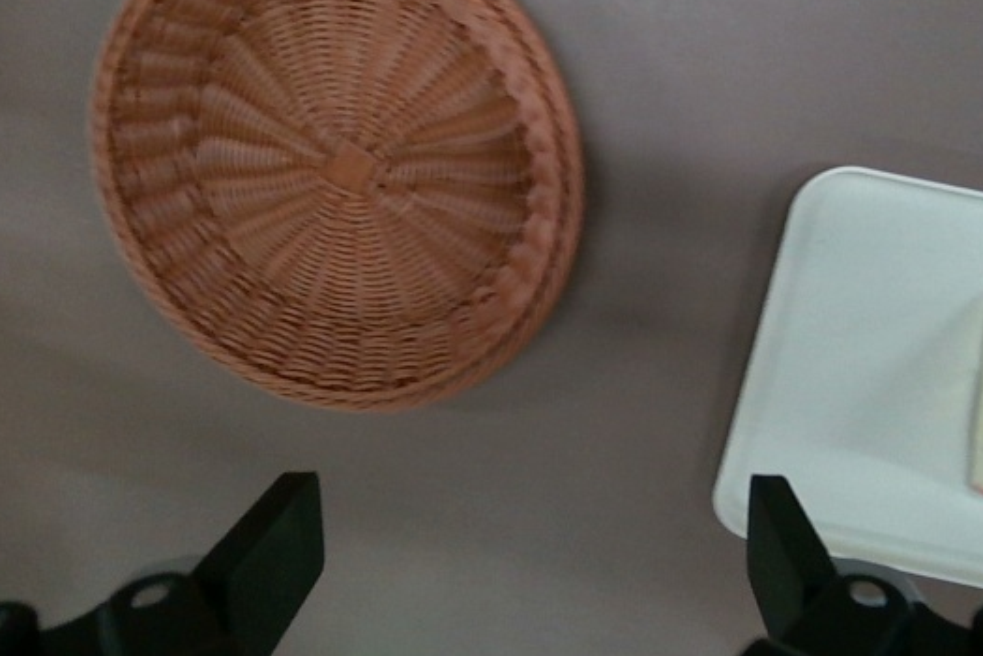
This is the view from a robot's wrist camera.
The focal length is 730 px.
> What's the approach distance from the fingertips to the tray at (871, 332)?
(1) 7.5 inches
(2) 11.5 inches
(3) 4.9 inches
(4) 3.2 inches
(2)
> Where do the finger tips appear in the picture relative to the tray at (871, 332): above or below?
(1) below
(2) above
(1)
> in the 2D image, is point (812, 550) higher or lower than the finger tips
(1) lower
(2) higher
(1)
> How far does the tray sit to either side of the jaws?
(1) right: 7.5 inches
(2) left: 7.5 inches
(1)
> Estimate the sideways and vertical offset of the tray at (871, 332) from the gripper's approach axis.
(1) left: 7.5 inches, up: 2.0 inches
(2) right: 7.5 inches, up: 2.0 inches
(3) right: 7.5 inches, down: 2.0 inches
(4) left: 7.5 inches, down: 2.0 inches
(3)
